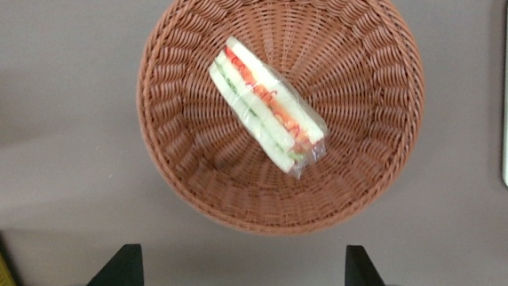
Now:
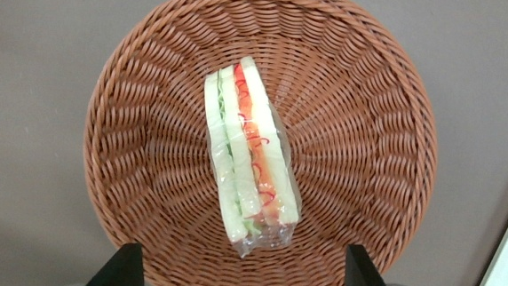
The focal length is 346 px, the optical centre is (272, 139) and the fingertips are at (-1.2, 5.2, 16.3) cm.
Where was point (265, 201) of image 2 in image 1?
[294, 134]
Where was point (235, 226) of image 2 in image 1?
[284, 161]
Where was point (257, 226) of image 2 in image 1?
[298, 153]
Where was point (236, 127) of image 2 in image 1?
[249, 94]
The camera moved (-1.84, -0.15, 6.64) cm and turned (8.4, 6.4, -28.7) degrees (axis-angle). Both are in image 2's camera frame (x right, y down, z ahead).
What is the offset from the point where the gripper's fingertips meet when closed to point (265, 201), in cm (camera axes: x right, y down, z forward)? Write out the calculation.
In image 1: (294, 134)
Lens distortion: small
Corrected for the turn = (294, 134) rotated by (-8.4, -6.4, 28.7) degrees = (244, 185)
Parallax in x = 244 - 265 = -21 px
Pixels from centre = 244 - 272 = -28 px
Depth = (focal length · move right - pixels from centre · move ahead) / parallax = (346 · (-1.84) - (-28) · 6.64) / (-21) = (-636.64 - (-185.92)) / (-21) = -450.72 / (-21) = 21.5 cm
Right of the camera = (x - centre x) · depth / focal length = (265 - 272) · 21.5 / 346 = -0.4 cm
Down from the camera = (y - centre y) · depth / focal length = (201 - 139) · 21.5 / 346 = 3.9 cm
Offset = (right, down, depth) - fingertips = (-0.4, 3.9, 21.5) - (-1.2, 5.2, 16.3) = (0.8, -1.3, 5.2) cm
Between the fingers? no
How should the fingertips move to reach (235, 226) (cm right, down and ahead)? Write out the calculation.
In image 1: (284, 161)
Lens distortion: small
Corrected for the turn = (284, 161) rotated by (-8.4, -6.4, 28.7) degrees = (222, 204)
Parallax in y = 204 - 226 = -22 px
Pixels from centre = 204 - 139 = 65 px
Depth = (focal length · move down - pixels from centre · move ahead) / parallax = (346 · (-0.15) - 65 · 6.64) / (-22) = (-51.9 - 431.6) / (-22) = -483.5 / (-22) = 22.0 cm
Right of the camera = (x - centre x) · depth / focal length = (235 - 272) · 22.0 / 346 = -2.4 cm
Down from the camera = (y - centre y) · depth / focal length = (226 - 139) · 22.0 / 346 = 5.5 cm
Offset = (right, down, depth) - fingertips = (-2.4, 5.5, 22.0) - (-1.2, 5.2, 16.3) = (-1.2, 0.3, 5.7) cm
Between the fingers? no
